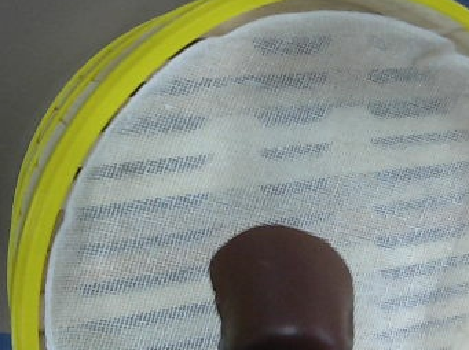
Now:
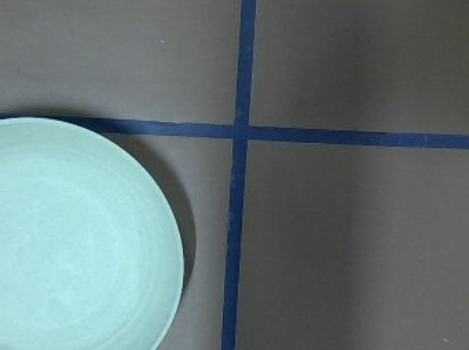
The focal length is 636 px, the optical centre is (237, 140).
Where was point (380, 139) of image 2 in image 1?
out of view
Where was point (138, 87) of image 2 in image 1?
out of view
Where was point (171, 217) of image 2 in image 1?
out of view
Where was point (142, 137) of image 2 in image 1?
out of view
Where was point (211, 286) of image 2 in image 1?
out of view
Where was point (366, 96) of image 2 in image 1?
out of view
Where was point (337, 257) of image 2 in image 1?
out of view
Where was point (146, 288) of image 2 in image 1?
out of view
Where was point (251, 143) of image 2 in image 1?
out of view
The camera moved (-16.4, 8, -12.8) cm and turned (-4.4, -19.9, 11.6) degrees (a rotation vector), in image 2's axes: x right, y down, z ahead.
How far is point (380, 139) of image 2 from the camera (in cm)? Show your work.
In image 1: out of view, so can't triangulate
Depth by eye: about 44.9 cm
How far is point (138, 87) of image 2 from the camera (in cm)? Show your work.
In image 1: out of view, so can't triangulate
Depth by eye: about 43.8 cm
